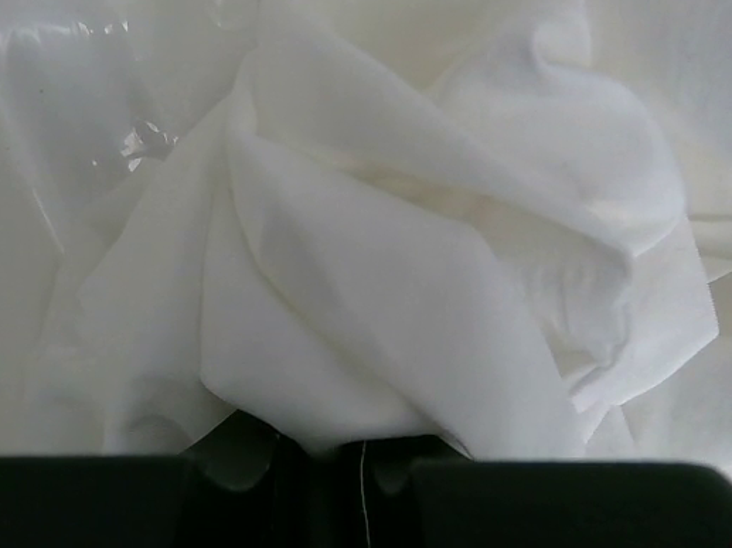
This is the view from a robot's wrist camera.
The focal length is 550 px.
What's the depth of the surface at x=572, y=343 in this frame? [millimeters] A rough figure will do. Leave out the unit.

108

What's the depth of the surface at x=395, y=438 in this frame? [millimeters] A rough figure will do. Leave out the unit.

86

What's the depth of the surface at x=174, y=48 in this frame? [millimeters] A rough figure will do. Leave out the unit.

147

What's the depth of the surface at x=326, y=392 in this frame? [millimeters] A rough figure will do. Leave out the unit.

83

